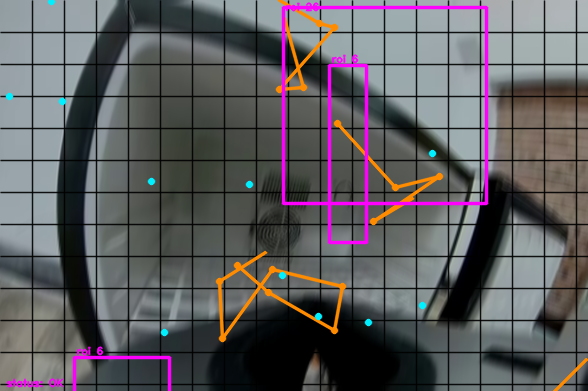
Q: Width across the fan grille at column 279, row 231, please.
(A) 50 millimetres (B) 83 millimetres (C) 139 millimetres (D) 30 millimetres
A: (B)
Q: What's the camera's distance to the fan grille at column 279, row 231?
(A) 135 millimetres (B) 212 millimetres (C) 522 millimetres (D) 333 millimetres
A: (D)
